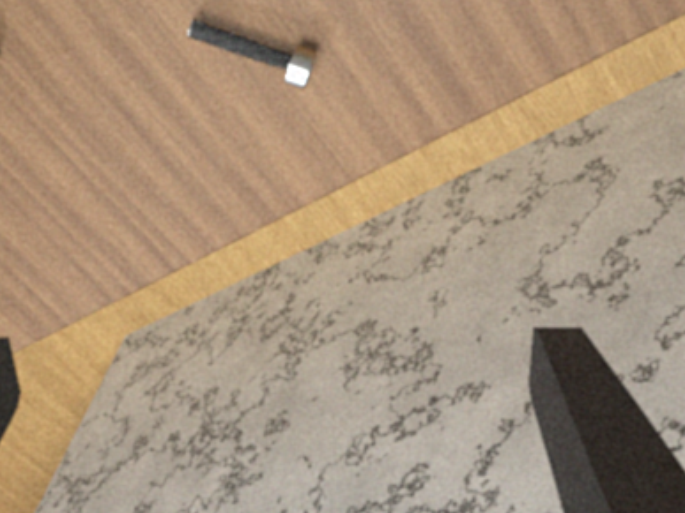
Relative to the camera, is the point at 399,510 farther off than the bolt at pixel 257,52?
Answer:
yes
Tell me whether the point at 239,45 is closer to the camera than the point at 604,193.
Answer:
yes
Which object lies further away from the lens, the point at 411,75 or the point at 170,402?
Answer:
the point at 170,402
How far into the scene is the point at 110,87, counting from the camera?
Answer:
346 mm
What's the distance between the point at 170,402 and the bolt at pixel 257,52?
Answer:
845 mm
